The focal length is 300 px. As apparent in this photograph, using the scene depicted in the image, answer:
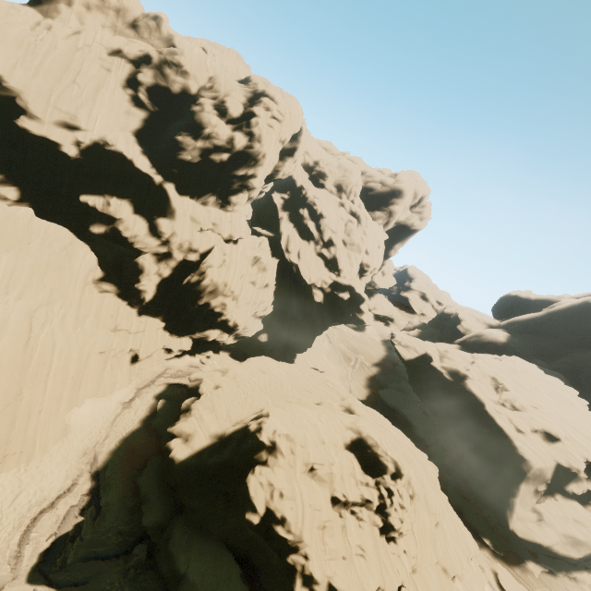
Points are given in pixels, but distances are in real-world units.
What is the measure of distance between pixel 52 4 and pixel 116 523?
5439 cm

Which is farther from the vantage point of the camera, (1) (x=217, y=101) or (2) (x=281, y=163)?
(2) (x=281, y=163)

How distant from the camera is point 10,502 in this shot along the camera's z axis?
62.7 feet

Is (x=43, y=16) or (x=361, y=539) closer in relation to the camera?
(x=361, y=539)

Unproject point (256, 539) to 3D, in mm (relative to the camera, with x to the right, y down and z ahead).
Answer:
(-2739, 17048, 20625)

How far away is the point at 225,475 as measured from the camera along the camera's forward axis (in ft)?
66.3

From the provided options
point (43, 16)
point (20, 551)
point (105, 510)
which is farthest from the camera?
point (43, 16)

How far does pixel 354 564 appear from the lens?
17.1 meters

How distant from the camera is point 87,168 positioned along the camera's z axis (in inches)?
1308

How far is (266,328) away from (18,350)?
36.0 metres

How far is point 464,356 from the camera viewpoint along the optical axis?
171 feet

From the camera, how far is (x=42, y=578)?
54.6 ft

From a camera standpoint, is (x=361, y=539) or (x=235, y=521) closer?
(x=361, y=539)

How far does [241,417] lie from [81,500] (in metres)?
12.2

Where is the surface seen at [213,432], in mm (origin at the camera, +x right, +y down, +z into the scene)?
(-6417, 10768, 23203)

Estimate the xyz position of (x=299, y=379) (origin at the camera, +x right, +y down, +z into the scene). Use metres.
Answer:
(0.48, 9.68, 34.22)

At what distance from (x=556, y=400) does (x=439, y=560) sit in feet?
129

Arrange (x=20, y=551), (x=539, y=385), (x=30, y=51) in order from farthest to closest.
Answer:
(x=539, y=385) > (x=30, y=51) > (x=20, y=551)

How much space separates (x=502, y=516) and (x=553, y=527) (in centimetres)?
501

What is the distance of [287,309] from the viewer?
175 feet

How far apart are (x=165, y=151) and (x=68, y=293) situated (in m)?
19.3

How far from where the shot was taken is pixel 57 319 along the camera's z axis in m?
25.0

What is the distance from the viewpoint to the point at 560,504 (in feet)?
117
